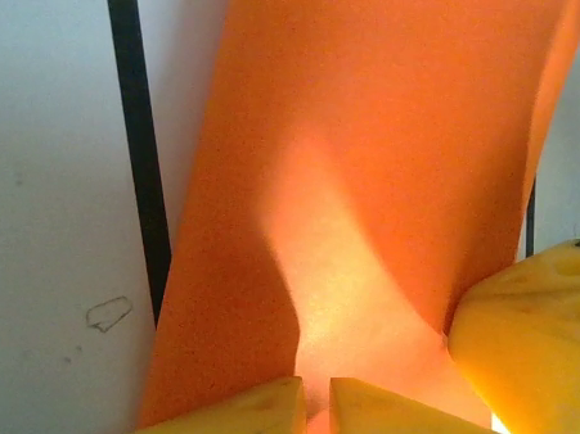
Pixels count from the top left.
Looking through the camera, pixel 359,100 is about 0.090 metres away.
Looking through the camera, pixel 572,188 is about 0.143 metres away.
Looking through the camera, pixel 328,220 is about 0.090 metres away.
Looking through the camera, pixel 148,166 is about 0.072 metres away.
